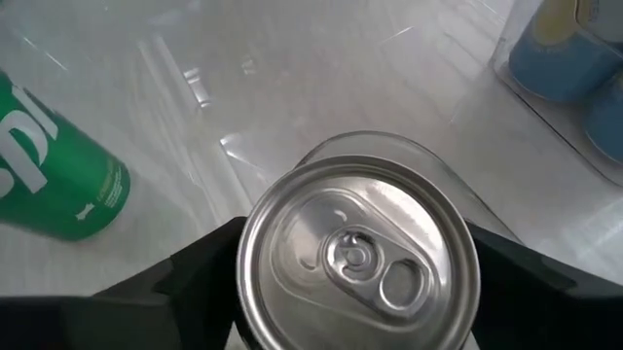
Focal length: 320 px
To bring the fingertips to the silver-and-blue can located at (563,59), the gripper must move 14.4 cm to the right, 5.5 cm up and 11.4 cm forward.
Looking at the green can located at (63,178) and the silver-topped can located at (357,276), the one closer to the robot's fingers is the silver-topped can.
